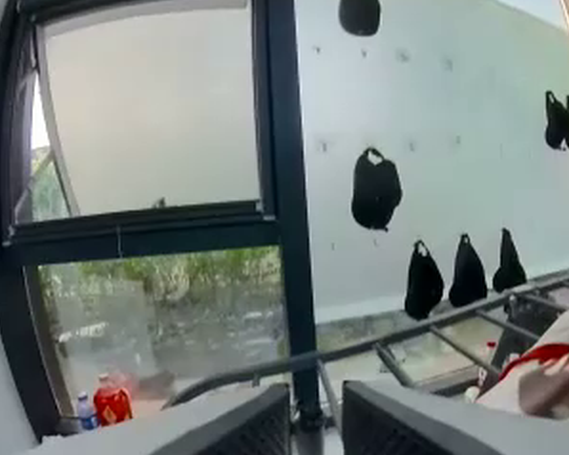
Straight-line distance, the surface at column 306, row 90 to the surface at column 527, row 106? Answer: 96.5 cm
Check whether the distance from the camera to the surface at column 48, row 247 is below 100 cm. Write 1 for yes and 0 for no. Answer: 1
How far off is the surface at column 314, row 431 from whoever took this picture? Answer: 64.7 cm
